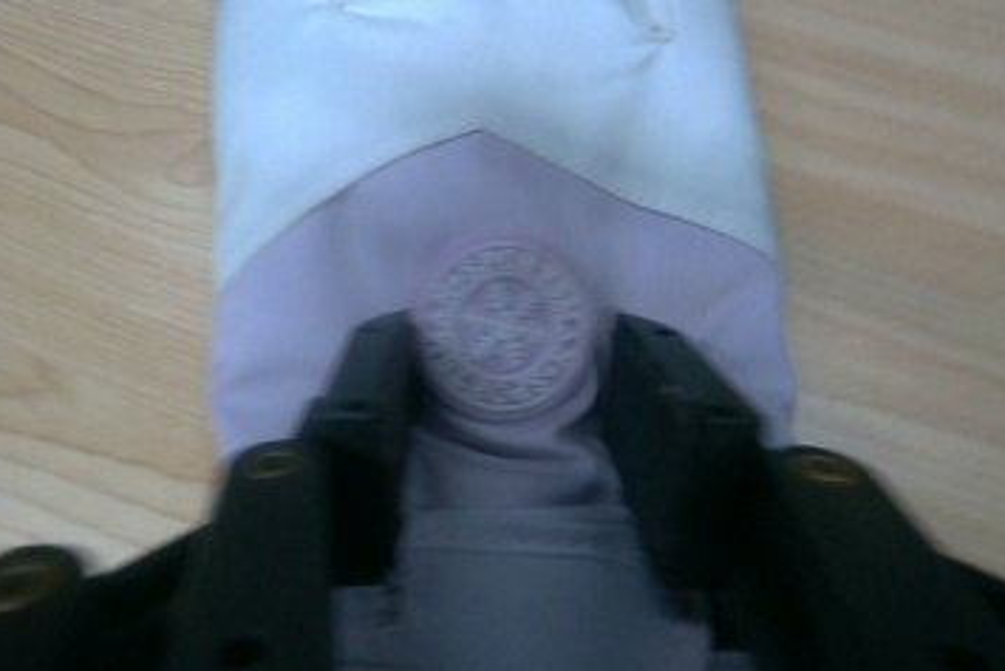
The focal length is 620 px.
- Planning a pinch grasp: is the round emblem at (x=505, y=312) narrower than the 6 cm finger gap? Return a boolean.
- True
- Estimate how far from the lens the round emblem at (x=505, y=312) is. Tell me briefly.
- The camera is separated from the round emblem at (x=505, y=312) by 9.7 cm.
